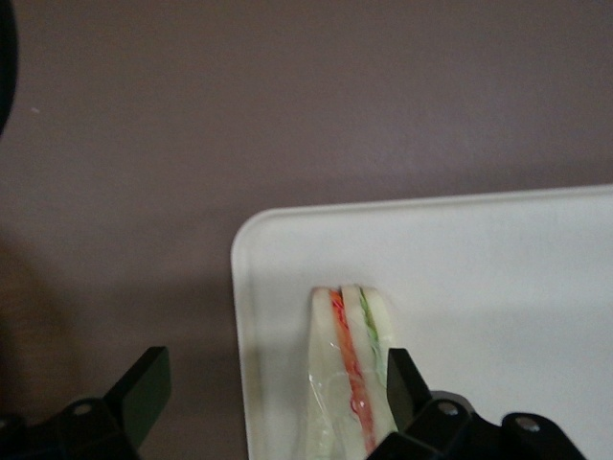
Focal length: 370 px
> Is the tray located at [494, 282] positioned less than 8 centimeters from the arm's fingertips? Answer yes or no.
No.
